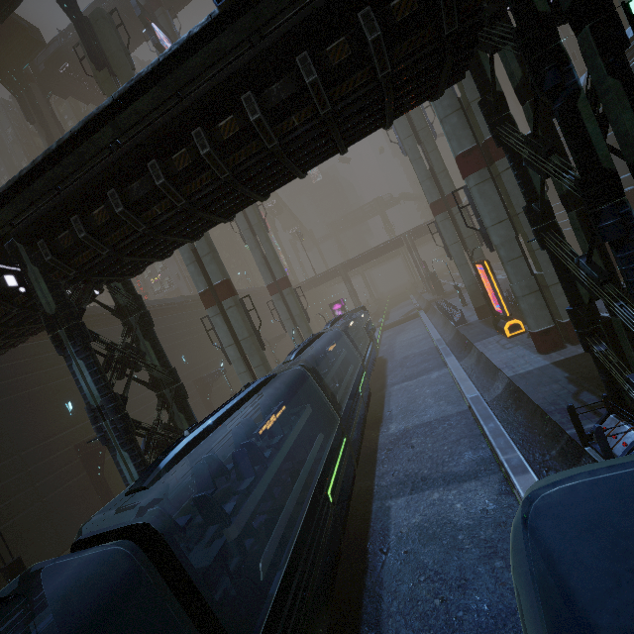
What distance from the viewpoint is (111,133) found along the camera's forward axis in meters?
7.26

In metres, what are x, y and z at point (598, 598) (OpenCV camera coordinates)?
(1.90, 1.90, 2.14)

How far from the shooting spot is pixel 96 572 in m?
4.51

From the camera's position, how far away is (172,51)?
5934 mm

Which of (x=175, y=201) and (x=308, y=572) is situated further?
(x=175, y=201)

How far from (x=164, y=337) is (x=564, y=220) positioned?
41871 mm

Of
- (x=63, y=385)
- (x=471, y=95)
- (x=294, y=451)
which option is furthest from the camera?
(x=63, y=385)

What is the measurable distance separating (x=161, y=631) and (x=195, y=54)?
9.72m

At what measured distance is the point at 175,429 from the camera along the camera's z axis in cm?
1097

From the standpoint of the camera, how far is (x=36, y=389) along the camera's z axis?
19.2 metres

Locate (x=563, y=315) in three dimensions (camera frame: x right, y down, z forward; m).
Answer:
(11.27, -0.07, 14.51)

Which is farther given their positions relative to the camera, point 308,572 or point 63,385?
point 63,385

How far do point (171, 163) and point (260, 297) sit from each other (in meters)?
46.9

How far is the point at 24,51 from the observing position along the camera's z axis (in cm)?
3050

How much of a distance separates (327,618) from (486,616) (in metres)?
3.50

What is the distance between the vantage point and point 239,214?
94.6ft

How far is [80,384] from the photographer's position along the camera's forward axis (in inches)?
372

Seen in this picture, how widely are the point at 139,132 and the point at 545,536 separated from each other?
31.1 ft

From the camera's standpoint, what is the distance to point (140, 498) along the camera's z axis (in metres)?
9.51

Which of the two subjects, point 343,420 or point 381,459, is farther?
point 381,459

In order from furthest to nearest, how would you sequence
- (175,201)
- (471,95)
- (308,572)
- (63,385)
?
(63,385) → (471,95) → (175,201) → (308,572)

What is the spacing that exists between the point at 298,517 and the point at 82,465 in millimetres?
19270

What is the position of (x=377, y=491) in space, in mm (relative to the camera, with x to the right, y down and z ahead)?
(2402, 6895, 12500)
